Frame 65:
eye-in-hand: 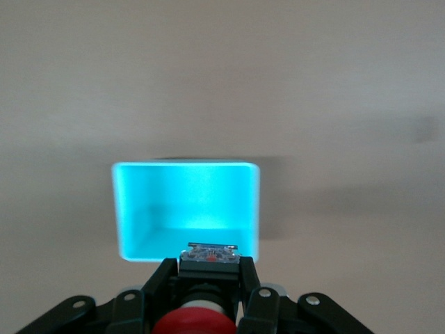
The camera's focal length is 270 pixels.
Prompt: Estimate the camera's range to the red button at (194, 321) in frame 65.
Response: 4.0 inches

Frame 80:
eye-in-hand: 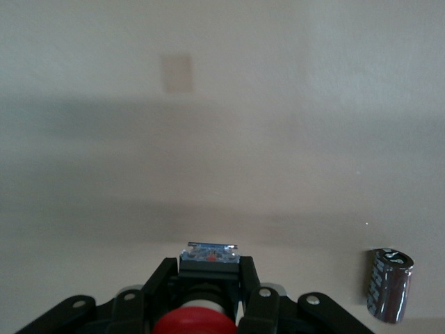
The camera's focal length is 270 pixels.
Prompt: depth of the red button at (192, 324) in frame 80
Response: 4.0 inches

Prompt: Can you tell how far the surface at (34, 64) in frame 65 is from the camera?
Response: 12.9 inches

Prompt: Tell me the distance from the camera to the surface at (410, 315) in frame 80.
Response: 10.9 inches

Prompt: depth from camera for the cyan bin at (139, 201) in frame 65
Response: 12.6 inches

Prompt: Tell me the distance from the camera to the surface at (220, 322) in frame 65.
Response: 4.1 inches

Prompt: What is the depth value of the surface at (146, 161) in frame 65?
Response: 13.5 inches

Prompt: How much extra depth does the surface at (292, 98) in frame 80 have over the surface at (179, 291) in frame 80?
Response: 3.2 inches

